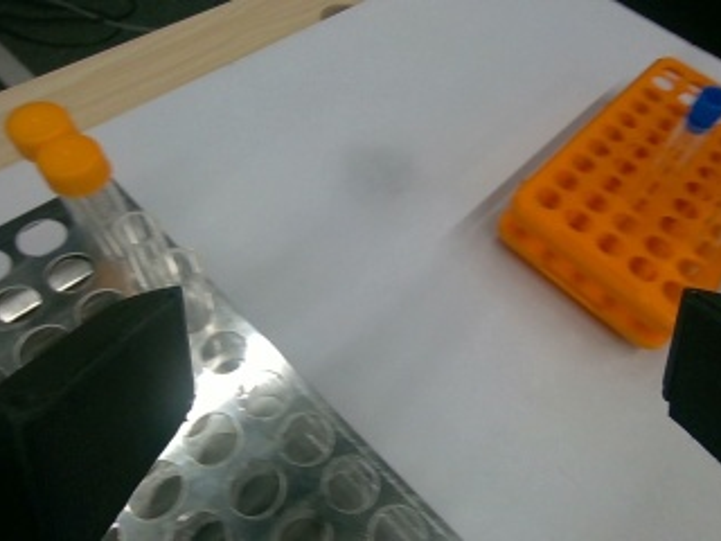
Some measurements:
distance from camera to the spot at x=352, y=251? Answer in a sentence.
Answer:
I'd estimate 0.314 meters.
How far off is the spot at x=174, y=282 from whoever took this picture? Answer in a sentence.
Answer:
It's about 0.208 meters away.
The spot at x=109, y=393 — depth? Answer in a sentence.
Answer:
That's 0.068 meters.
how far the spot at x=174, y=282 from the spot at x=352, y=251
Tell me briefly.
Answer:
Roughly 0.130 meters in a straight line.
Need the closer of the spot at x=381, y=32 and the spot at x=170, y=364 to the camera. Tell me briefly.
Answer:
Looks like the spot at x=170, y=364.
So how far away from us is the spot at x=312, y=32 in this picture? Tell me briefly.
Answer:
0.430 meters or so.
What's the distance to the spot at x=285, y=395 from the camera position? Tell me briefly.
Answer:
Roughly 0.189 meters from the viewpoint.
